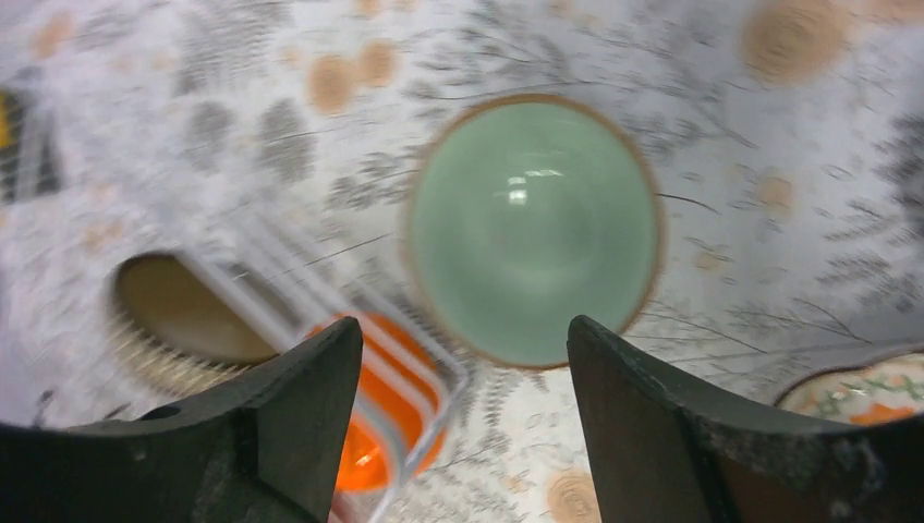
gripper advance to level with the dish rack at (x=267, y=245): 6.6 inches
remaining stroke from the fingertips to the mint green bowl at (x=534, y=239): 4.0 inches
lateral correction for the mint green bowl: right: 1.5 inches
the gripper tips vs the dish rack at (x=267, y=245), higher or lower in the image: lower
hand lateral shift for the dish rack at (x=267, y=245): left: 6.1 inches
